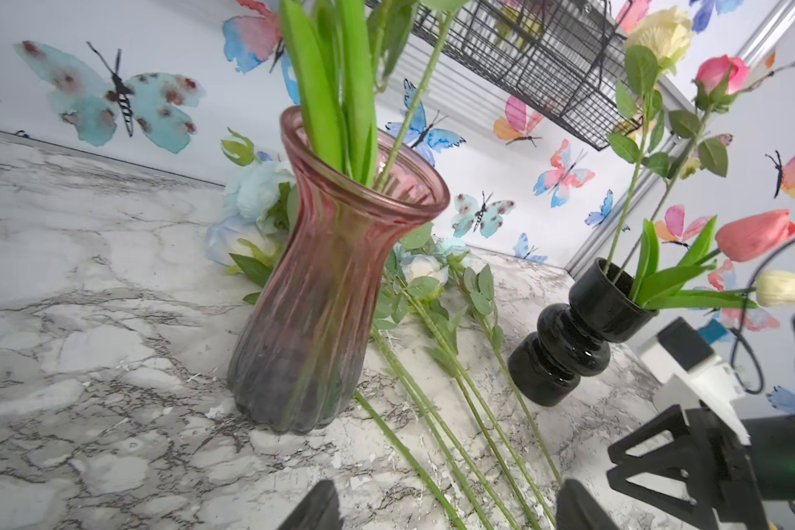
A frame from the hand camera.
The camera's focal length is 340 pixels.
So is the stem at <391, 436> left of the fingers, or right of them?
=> left
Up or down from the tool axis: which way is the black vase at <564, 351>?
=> down
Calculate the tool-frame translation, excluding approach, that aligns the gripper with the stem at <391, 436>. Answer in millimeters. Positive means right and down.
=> -47, 165
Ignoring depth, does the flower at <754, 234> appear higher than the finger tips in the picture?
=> yes
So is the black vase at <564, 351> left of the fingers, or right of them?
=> right
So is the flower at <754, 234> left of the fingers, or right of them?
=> right
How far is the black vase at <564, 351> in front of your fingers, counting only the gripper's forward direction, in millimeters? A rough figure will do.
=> 284
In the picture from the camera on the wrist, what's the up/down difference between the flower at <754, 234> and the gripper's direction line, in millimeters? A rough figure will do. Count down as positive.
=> -12
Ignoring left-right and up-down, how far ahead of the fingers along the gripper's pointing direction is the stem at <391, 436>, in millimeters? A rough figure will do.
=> 171
